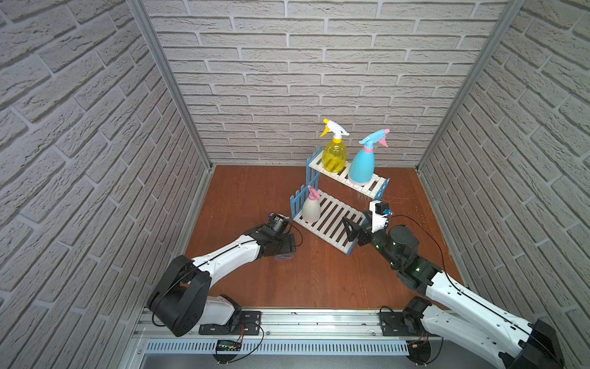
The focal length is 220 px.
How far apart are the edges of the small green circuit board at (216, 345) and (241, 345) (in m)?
0.086
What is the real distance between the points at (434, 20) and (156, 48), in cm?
97.3
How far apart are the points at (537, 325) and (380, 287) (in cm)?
45.2
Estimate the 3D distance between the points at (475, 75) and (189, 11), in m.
1.056
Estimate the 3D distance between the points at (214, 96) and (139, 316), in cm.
87.6
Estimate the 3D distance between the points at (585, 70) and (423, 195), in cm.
67.1
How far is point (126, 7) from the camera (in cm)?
69.4
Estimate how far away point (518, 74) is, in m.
0.701
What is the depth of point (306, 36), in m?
0.784
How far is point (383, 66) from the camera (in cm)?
86.4
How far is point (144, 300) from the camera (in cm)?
78.4
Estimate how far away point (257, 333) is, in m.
0.735
